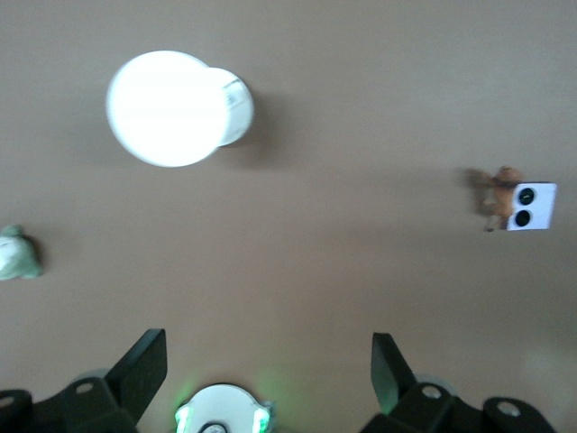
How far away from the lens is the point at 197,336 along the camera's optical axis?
69.0 cm

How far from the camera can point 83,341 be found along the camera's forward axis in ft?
2.26

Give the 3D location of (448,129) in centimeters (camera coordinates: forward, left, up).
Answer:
(58.9, -26.6, 15.4)

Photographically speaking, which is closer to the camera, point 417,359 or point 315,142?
point 315,142

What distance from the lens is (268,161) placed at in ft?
1.96

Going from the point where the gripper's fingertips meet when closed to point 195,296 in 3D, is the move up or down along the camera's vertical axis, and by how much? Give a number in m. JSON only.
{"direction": "down", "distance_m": 0.082}

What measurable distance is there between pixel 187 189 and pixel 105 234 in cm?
17.6

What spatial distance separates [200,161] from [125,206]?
158mm

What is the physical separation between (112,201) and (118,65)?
22.5cm

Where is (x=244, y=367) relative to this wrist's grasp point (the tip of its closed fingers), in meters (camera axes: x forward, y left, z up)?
(0.547, 0.085, -0.238)

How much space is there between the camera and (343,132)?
1.923 ft

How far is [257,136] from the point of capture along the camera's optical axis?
0.58m

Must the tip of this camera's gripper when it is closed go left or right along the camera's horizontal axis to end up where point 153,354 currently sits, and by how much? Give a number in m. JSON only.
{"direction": "left", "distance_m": 0.044}

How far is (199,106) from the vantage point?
36.0 cm

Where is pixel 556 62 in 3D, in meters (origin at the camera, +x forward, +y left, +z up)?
(0.563, -0.431, 0.256)

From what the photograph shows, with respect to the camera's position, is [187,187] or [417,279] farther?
[417,279]

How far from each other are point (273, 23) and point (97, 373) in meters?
0.74

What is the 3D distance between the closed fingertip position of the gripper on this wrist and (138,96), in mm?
299

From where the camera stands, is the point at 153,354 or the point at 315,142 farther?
the point at 315,142

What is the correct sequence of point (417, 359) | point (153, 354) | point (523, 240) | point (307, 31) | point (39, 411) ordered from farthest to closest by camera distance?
point (417, 359)
point (523, 240)
point (307, 31)
point (153, 354)
point (39, 411)

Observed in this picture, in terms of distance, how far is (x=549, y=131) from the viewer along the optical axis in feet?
1.95

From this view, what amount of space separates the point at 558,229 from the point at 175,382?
0.81m

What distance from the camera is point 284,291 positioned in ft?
2.19

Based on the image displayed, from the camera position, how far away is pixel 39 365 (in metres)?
0.70

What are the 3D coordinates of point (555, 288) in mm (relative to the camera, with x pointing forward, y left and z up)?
(677, -517, -133)

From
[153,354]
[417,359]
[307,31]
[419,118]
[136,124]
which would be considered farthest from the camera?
[417,359]

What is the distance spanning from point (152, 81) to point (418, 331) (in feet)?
2.09
